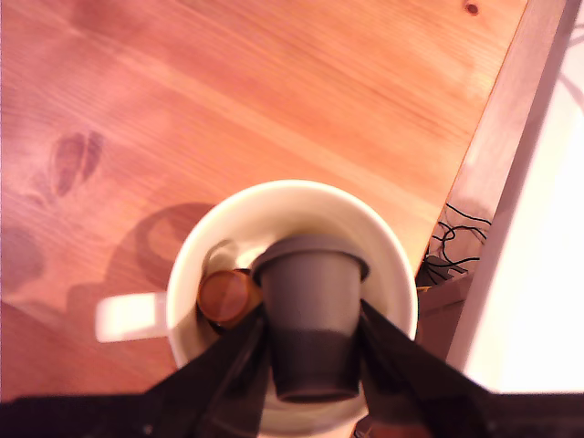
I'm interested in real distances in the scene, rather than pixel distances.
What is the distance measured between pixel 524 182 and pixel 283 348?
0.200 metres

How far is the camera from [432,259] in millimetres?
867

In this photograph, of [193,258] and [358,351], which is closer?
[358,351]

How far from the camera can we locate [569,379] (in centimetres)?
21.0

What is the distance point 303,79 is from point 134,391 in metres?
0.189

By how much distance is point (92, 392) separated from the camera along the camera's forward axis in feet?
0.624

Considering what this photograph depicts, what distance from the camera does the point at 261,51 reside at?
24.5cm

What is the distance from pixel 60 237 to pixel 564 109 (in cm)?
29.3

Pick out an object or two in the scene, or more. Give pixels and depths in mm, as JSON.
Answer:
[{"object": "brown capsule", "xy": [225, 297], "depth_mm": 158}]

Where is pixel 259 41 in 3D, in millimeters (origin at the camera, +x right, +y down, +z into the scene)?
(-21, -108, 246)

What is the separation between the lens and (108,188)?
0.701ft

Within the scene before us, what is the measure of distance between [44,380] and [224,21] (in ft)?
0.698

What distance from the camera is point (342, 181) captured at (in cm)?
23.2

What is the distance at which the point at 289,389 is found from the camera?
10.2 centimetres

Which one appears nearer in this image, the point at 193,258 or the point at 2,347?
the point at 193,258

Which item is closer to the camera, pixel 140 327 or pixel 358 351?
pixel 358 351

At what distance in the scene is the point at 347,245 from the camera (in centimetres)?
11.2

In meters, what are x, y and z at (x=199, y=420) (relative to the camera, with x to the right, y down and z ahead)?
(-0.015, 0.032, 0.067)
